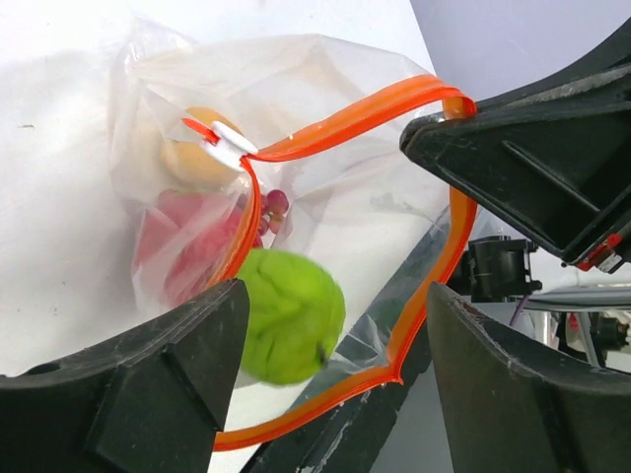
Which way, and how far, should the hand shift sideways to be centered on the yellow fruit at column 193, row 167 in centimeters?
11.9 cm to the left
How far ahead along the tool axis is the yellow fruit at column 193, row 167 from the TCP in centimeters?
approx. 17.4 cm
